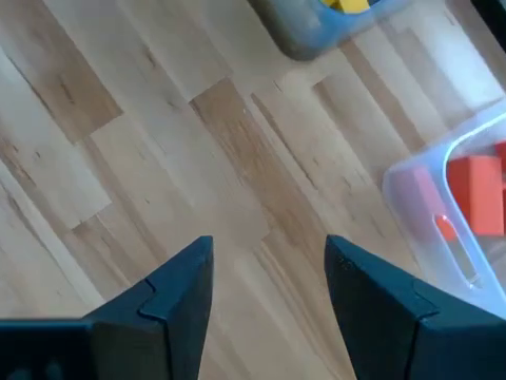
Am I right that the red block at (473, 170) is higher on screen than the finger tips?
Yes.
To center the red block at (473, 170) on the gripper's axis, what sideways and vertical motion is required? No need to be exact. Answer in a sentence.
Shift 17 cm right and 2 cm down.
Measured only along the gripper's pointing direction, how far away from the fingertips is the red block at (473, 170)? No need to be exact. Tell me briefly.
About 16 cm along the axis.
